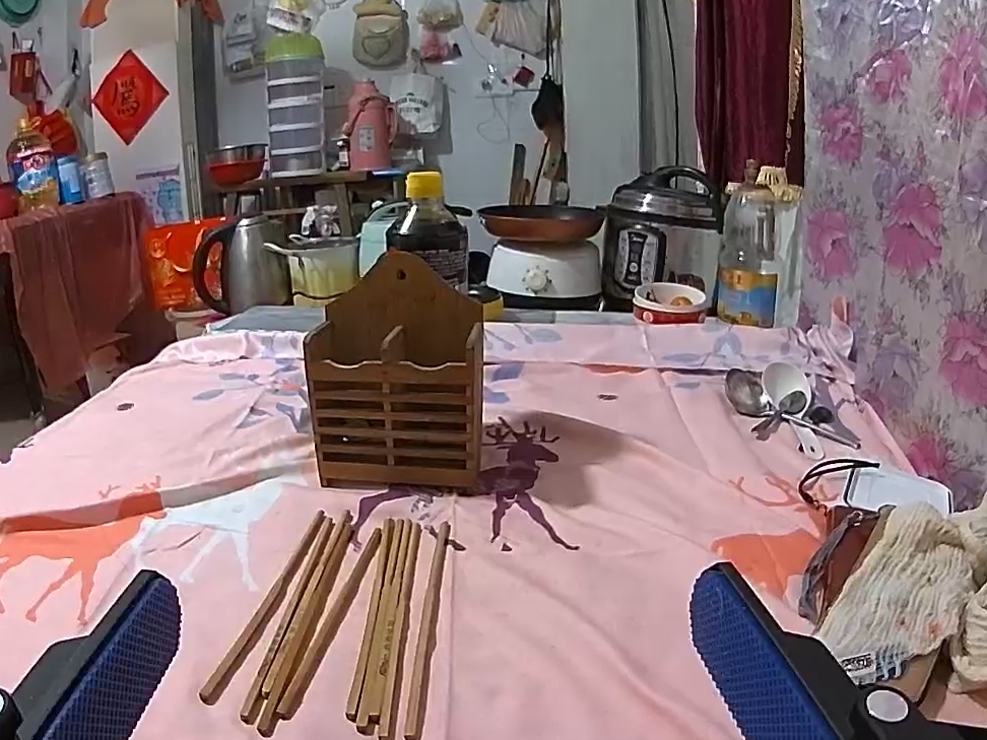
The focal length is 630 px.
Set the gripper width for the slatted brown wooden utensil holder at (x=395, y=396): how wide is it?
~15.0 centimeters
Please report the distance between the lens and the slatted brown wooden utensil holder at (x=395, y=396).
~51.8 centimeters
